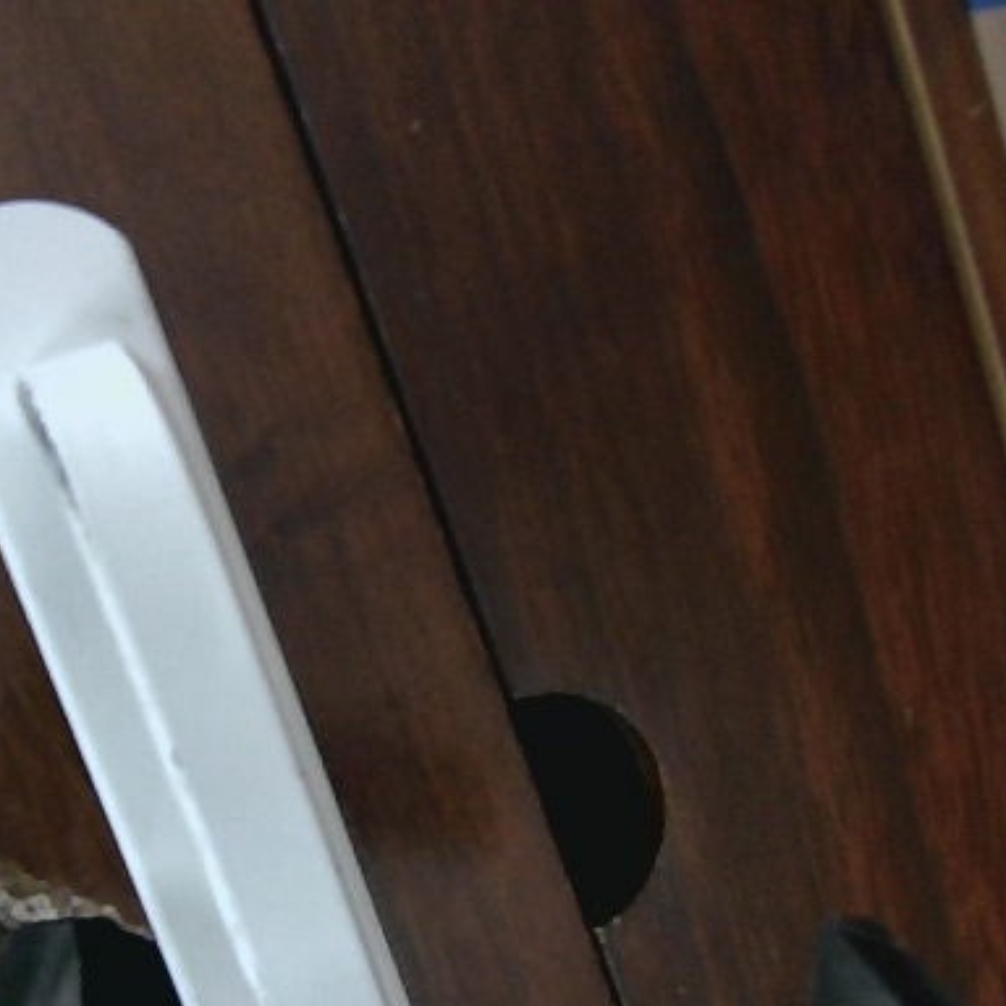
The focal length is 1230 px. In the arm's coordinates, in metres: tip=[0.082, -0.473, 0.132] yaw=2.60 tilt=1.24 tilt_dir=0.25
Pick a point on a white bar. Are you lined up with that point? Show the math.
White bar: at (53, 373)
Going straight down, the gripper lands at: (439, 921)
Error right in the image ≈ -0.055 m
Error up in the image ≈ 0.059 m
Image right, in the arm's axes = (cos(yaw), sin(yaw)) = (cos(2.60), sin(2.60)) = (-0.857, 0.516)
Image up, in the arm's axes = (-sin(yaw), cos(yaw)) = (-0.516, -0.857)
Move = error right × image right + error up × image up = -0.055 × (-0.857, 0.516) + 0.059 × (-0.516, -0.857) = (0.017, -0.079) m
New position = tip + move = (0.082, -0.473) + (0.017, -0.079) = (0.099, -0.552) m
Distance to move = √(0.017² + (-0.079)²) = 0.081 m
Lined up (within 0.02 m)? 0.081 ≥ 0.02, so no
